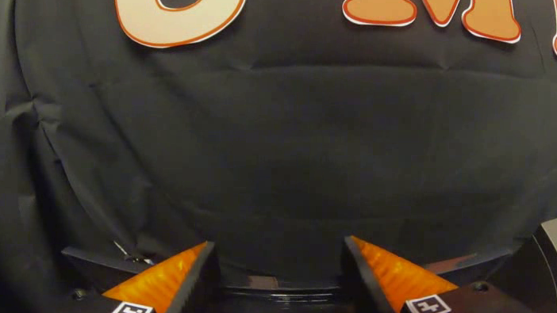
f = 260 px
[request] At what distance from the camera does the surface at 69,174 appear? Reply in plain English.
[reply] Relative to the camera, the surface at 69,174 sits at a depth of 18.4 in.
[request] How far are the surface at 77,210 and the surface at 69,174 from each other? Reply in plain English.
[reply] The Euclidean distance from the surface at 77,210 to the surface at 69,174 measures 4.8 in.
[request] Distance of the surface at 240,117 from the lens? Reply in plain English.
[reply] From where the picture was taken, the surface at 240,117 is about 17.5 in away.
[request] How far away does the surface at 278,236 sit from the point where this was shot? Reply in plain English.
[reply] The surface at 278,236 lies at roughly 23.9 in from the camera.
[request] Next: depth of the surface at 259,212 minus depth of the surface at 305,157. Reply in plain English.
[reply] Relative to the surface at 305,157, the surface at 259,212 is further back by 3.9 in.
[request] Camera-to-surface at 414,201 range? Reply in plain English.
[reply] The surface at 414,201 has a depth from the camera of 19.6 in.
[request] Would you say the surface at 77,210 lies more than 46 in from where the camera is? Reply YES or NO.
[reply] NO.
